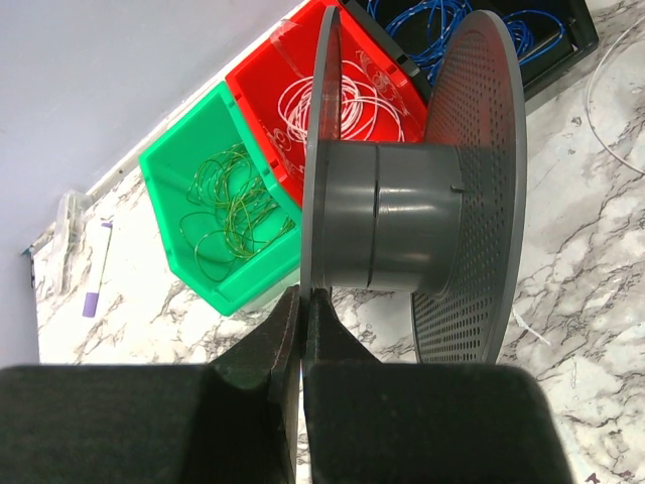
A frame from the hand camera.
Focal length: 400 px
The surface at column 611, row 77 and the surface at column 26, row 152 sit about 63.5 cm from each other.
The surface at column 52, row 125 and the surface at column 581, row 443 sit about 61.9 cm from each other.
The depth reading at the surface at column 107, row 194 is 54.8 cm.
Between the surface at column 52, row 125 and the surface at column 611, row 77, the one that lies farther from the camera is the surface at column 52, row 125.
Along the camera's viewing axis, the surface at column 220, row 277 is 37.0 cm out.
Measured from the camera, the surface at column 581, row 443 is 24.5 cm away.
